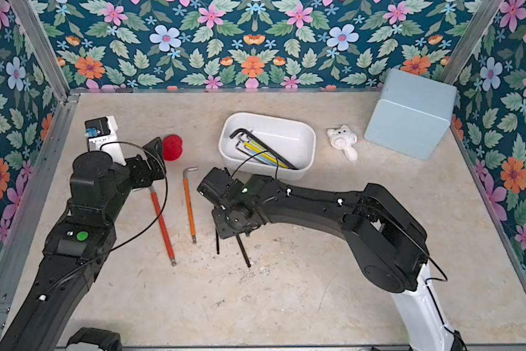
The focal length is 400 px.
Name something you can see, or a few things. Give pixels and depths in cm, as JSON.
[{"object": "white plush bunny toy", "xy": [342, 139], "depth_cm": 106.3}, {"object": "red handled hex key", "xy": [161, 218], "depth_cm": 95.4}]
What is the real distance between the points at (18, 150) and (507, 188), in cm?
125.7
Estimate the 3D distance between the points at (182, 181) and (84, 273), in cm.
51.4
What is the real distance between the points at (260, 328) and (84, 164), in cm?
50.5
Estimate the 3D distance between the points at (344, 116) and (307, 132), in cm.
18.5
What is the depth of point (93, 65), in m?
1.193
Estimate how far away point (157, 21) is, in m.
1.079
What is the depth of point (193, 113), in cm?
117.8
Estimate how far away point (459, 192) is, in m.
1.006
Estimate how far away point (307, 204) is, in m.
0.608
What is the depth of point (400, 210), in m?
0.563
